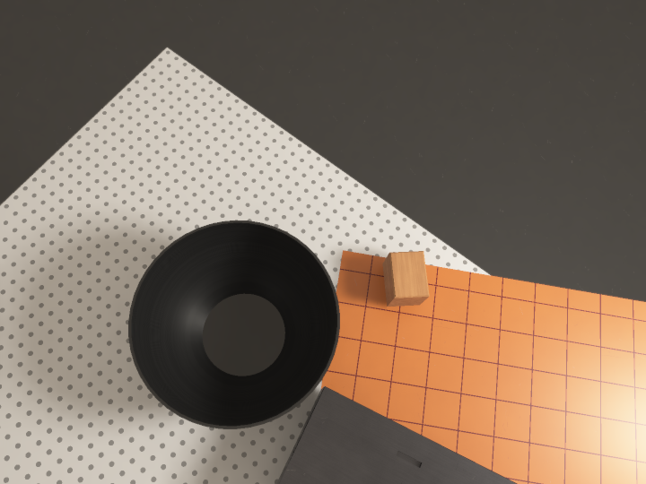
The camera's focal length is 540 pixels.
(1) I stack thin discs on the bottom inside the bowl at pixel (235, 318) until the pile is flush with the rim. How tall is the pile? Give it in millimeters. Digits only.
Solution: 83
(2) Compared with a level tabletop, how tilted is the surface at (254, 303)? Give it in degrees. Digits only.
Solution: 0
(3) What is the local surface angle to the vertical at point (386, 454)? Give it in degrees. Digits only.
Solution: 90
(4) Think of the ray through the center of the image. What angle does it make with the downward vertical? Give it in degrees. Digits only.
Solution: 18
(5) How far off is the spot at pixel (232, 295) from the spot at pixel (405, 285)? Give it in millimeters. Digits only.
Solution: 168
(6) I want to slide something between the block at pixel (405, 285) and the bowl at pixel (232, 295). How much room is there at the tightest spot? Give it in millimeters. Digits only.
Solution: 66
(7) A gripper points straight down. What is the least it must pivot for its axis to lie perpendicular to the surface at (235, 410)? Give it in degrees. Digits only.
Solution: 60
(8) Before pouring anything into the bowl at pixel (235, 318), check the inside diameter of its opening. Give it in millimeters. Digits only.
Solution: 166
